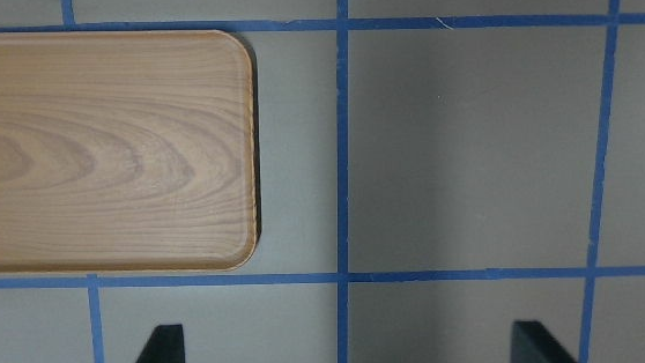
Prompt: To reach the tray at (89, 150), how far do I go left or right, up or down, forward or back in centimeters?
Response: Left by 20.9 centimetres, up by 1.6 centimetres and forward by 33.7 centimetres

